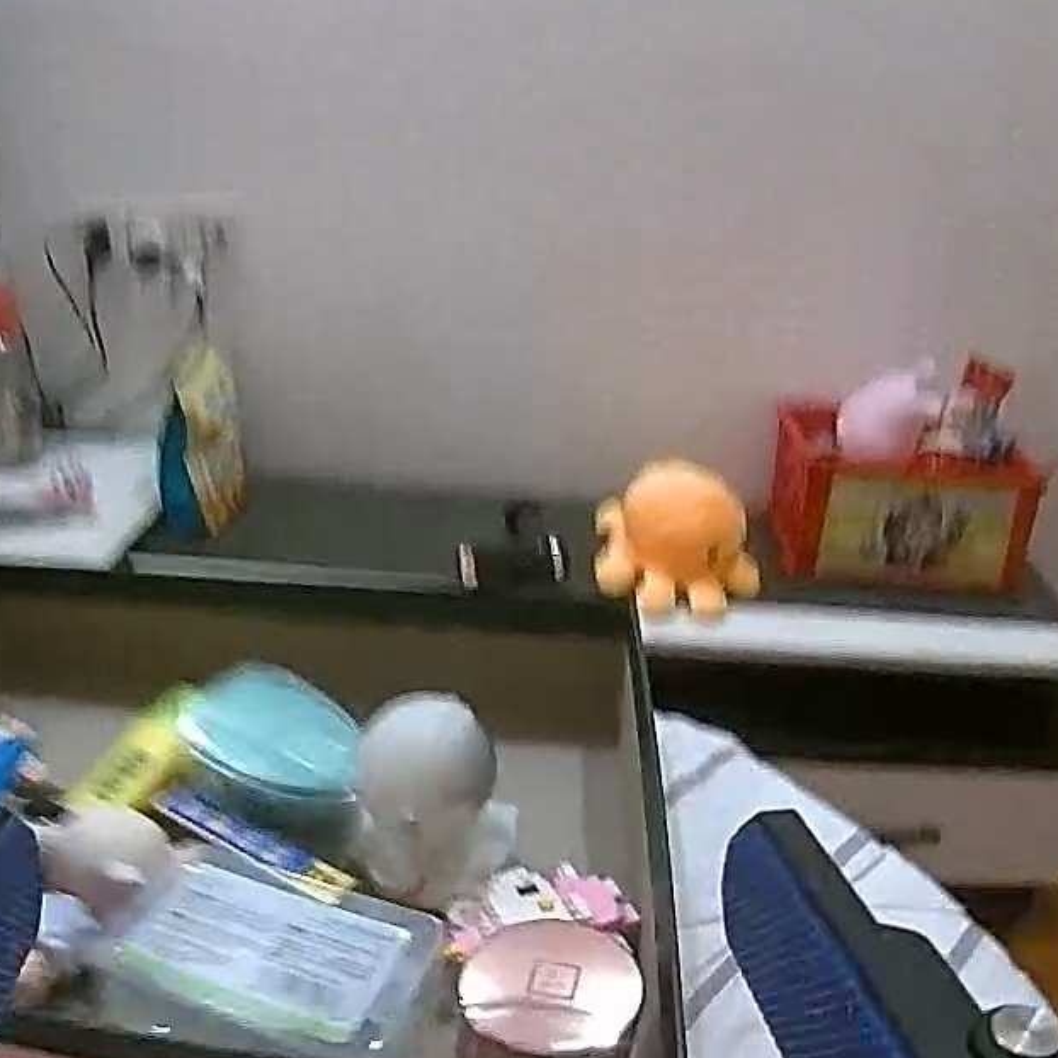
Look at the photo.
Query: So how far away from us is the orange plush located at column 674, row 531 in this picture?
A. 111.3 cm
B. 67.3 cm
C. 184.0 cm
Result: A.
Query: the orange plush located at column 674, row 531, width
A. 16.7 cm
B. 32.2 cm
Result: A.
